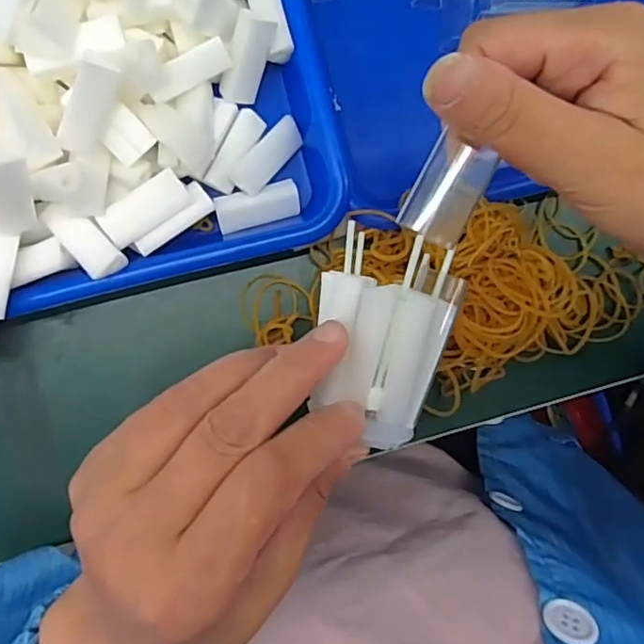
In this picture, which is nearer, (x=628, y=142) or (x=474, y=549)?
(x=628, y=142)

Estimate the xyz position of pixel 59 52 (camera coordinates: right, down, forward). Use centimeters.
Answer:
(-11.7, -12.1, 23.9)

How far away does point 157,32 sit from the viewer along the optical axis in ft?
0.929

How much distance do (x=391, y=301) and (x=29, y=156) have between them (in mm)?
173

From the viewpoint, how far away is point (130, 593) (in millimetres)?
166

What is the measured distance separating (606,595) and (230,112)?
290 mm

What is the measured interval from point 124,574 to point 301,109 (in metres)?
0.241

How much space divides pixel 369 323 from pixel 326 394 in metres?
0.029

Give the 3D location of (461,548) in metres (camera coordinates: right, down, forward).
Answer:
(0.068, 0.109, 0.309)

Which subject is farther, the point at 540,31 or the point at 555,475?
the point at 555,475

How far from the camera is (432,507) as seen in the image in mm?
360

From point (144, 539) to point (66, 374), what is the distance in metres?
0.183

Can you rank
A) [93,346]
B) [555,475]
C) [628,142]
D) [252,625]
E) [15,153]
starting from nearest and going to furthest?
[628,142] < [252,625] < [15,153] < [93,346] < [555,475]

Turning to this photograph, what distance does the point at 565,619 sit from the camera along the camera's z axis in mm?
254

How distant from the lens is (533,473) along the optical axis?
44.0 cm

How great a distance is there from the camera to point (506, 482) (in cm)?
41.3

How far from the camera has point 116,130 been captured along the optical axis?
0.909 feet

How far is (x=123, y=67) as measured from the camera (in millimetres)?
246

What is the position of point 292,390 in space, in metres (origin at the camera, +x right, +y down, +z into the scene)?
(-0.010, 0.019, 0.182)

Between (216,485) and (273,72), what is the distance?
0.781ft

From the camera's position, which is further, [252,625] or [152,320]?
[152,320]

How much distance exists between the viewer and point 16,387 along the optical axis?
0.321 meters

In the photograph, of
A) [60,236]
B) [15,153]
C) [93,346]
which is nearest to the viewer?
[15,153]
